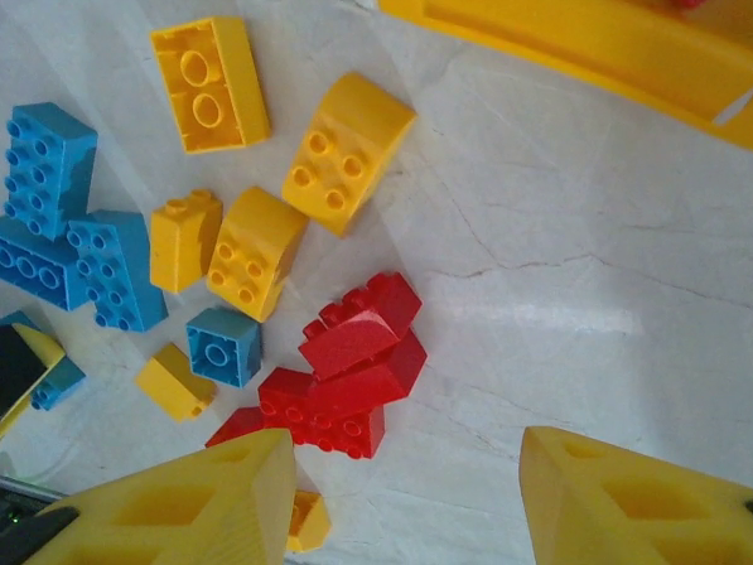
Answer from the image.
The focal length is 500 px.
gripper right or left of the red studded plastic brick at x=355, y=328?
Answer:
right
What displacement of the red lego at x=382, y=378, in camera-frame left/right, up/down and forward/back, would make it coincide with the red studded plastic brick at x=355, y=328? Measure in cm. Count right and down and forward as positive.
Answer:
[-1.1, -2.2, -0.7]
